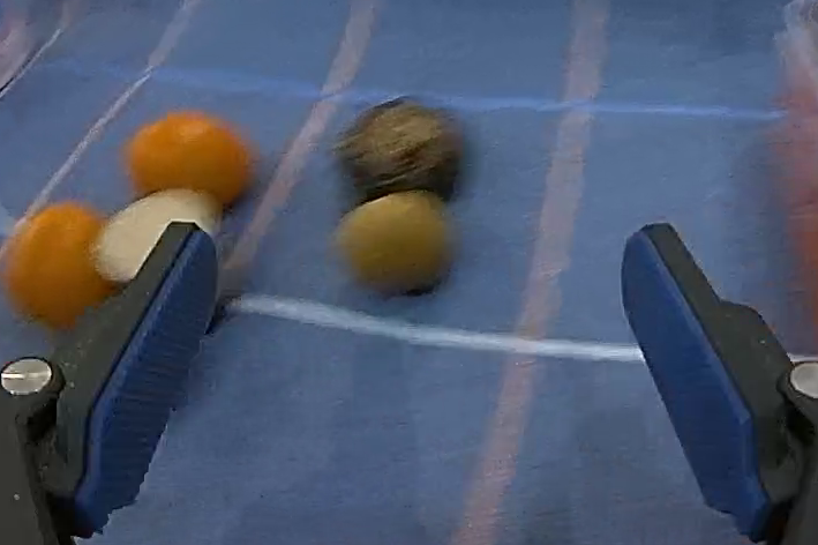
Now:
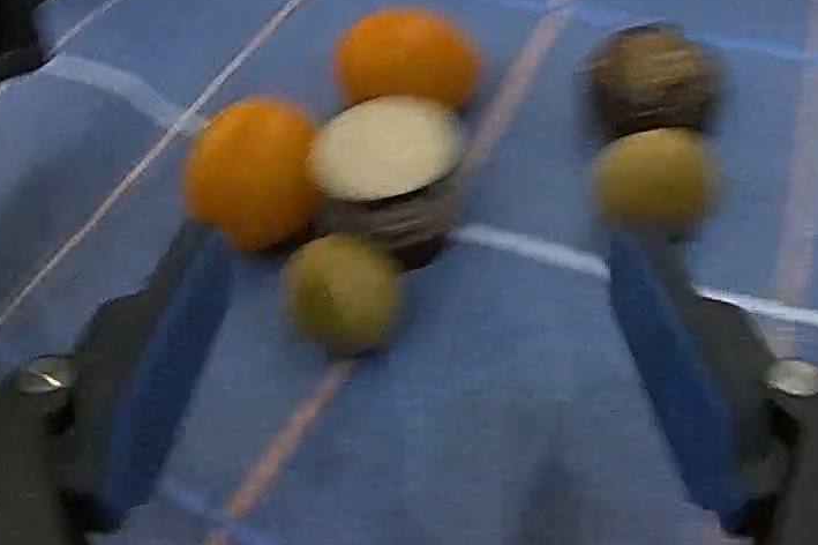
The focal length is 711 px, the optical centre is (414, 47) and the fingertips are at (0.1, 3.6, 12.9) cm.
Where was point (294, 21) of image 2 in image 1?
[110, 130]
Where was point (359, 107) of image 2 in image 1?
[140, 202]
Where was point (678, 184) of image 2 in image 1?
[411, 241]
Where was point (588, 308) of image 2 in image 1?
[343, 359]
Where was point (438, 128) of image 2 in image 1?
[196, 214]
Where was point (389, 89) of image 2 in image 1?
[169, 184]
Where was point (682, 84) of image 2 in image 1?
[417, 151]
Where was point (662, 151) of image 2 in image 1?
[394, 214]
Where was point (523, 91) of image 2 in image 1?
[297, 172]
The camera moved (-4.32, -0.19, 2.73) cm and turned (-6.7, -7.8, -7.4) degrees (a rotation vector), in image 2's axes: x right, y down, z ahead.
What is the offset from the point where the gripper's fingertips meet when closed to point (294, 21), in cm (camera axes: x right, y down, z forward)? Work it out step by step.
Same point in image 1: (110, 130)
Lens distortion: too large to triangulate
Depth ≈ 25.0 cm
Right of the camera = (x - centre x) × depth / focal length = (294 - 414) × 25.0 / 711 = -4.2 cm
Down from the camera = (y - centre y) × depth / focal length = (21 - 47) × 25.0 / 711 = -0.9 cm
Offset = (right, down, depth) - fingertips = (-4.2, -0.9, 25.0) - (0.1, 3.6, 12.9) = (-4.3, -4.5, 12.1) cm
Is that point where the fingertips would close? no
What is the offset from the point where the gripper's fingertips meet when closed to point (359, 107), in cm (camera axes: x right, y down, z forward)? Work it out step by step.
Same point in image 1: (140, 202)
Lens distortion: too large to triangulate
Depth ≈ 17.3 cm
Right of the camera = (x - centre x) × depth / focal length = (359 - 414) × 17.3 / 711 = -1.3 cm
Down from the camera = (y - centre y) × depth / focal length = (107 - 47) × 17.3 / 711 = 1.5 cm
Offset = (right, down, depth) - fingertips = (-1.3, 1.5, 17.3) - (0.1, 3.6, 12.9) = (-1.4, -2.1, 4.4) cm
Is that point where the fingertips would close? no
